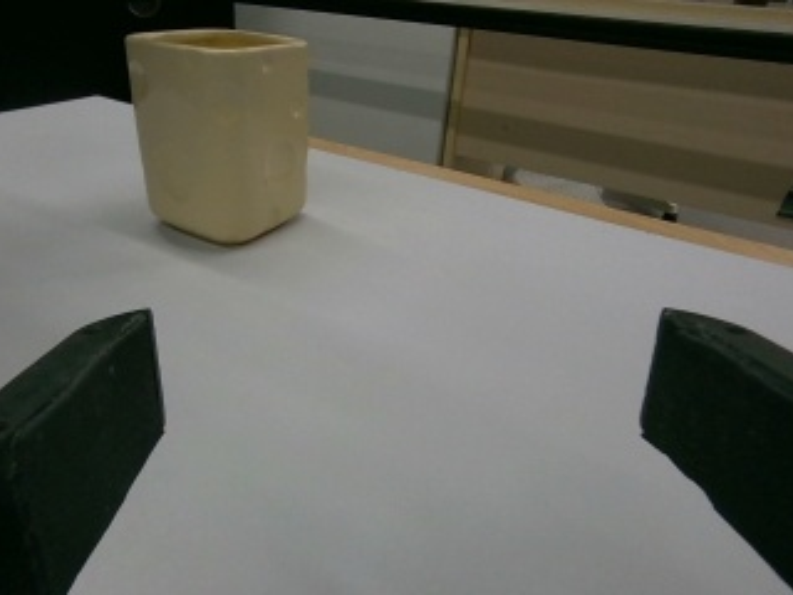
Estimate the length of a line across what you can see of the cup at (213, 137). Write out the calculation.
Physical size: about 9.7 cm
Edge pixels: (140, 137), (308, 137)
Size in pixels = 308 - 140 = 168 px
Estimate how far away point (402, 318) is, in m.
0.268
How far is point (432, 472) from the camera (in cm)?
18.6
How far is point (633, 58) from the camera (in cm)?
120.5
